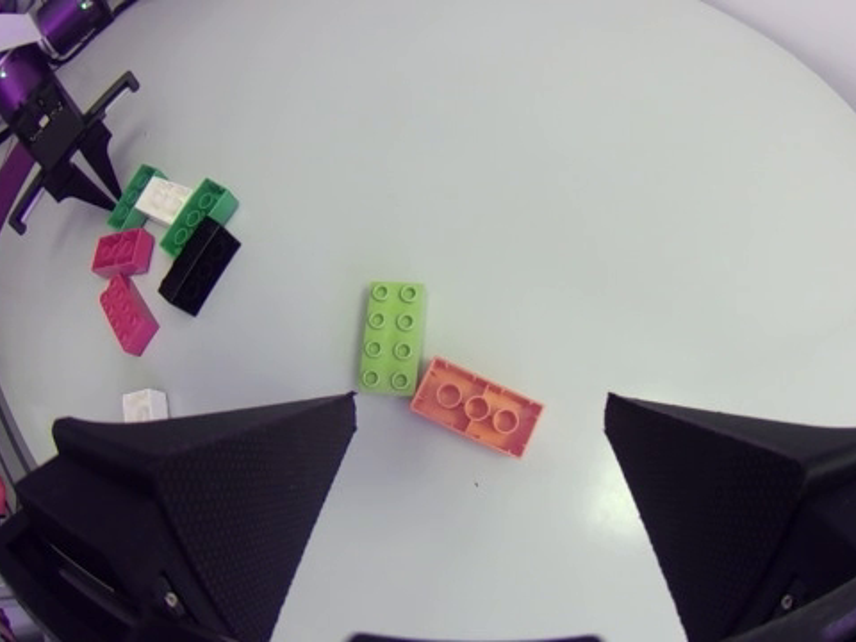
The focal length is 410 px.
(1) With the camera held level facing south, which way from centre lies the white plastic duplo brick at (147, 402), east or west?
(A) west
(B) east
Solution: B
(2) If a text caption were centered exactly between the white plastic duplo brick at (147, 402) and the green brick at (396, 302), on which side of the caption would the green brick at (396, 302) be: right or left?
(A) right
(B) left
Solution: A
(3) If the photo is rotated 90 degrees clockwise, which ends up farther right: the green brick at (396, 302) or the white plastic duplo brick at (147, 402)?
(A) the white plastic duplo brick
(B) the green brick
Solution: B
